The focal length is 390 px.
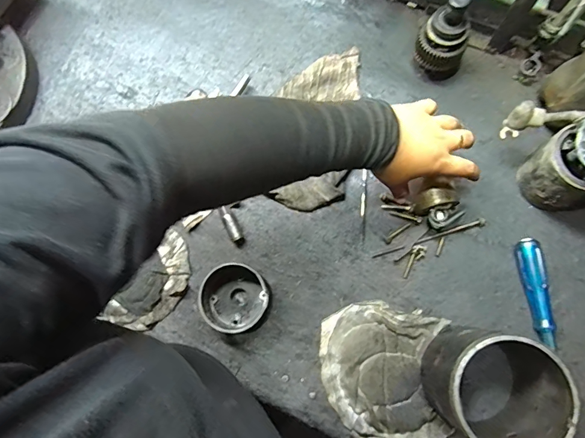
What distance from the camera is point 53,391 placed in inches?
7.14

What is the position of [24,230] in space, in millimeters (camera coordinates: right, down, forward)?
(-116, 5, 169)

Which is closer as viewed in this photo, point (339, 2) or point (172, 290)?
point (172, 290)

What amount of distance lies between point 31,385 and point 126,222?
0.084 metres

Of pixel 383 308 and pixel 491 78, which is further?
pixel 491 78

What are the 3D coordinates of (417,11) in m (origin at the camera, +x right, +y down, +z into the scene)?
(0.186, -0.307, 0.577)

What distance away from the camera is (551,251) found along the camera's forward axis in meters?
0.491

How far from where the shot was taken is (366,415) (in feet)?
1.455

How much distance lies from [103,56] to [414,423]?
2.156 ft

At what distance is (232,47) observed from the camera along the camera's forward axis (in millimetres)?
582

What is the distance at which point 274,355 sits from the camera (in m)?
0.481

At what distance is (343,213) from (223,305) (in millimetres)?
194

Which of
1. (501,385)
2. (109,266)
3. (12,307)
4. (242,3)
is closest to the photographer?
(12,307)

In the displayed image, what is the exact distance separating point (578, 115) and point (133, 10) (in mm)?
633

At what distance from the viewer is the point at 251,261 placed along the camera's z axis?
50.9cm

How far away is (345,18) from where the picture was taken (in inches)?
22.86

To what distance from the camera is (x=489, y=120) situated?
525 mm

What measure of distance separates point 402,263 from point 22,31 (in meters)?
0.666

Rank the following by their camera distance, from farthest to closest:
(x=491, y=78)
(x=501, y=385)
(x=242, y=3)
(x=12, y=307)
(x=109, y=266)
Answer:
(x=242, y=3) → (x=491, y=78) → (x=501, y=385) → (x=109, y=266) → (x=12, y=307)

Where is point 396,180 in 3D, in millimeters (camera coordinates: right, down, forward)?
(108, -40, 407)

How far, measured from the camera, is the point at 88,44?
1.955 feet

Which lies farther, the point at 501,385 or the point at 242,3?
the point at 242,3

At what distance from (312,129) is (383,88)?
0.291 m
